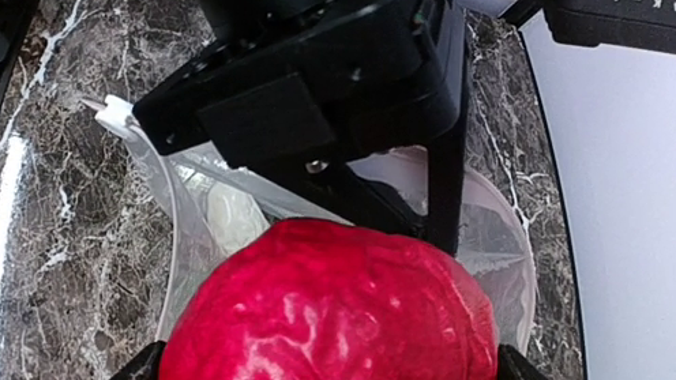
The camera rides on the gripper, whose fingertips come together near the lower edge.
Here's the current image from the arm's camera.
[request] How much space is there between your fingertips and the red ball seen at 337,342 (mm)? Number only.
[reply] 28
